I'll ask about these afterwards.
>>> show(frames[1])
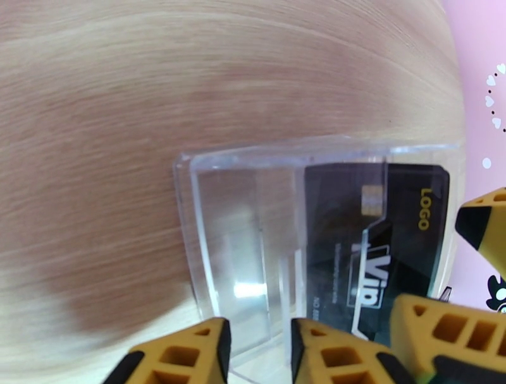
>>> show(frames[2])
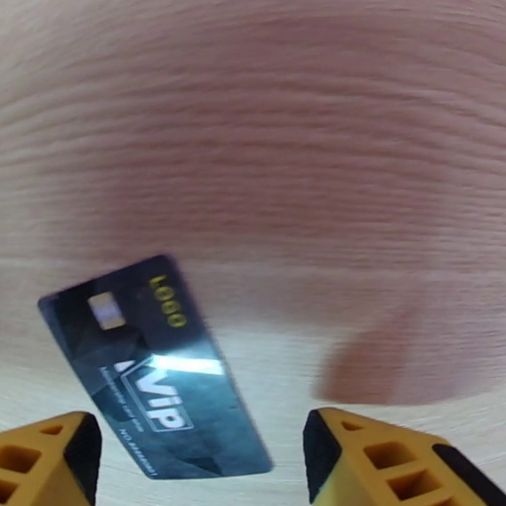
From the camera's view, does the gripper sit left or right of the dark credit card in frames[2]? right
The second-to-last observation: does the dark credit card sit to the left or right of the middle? right
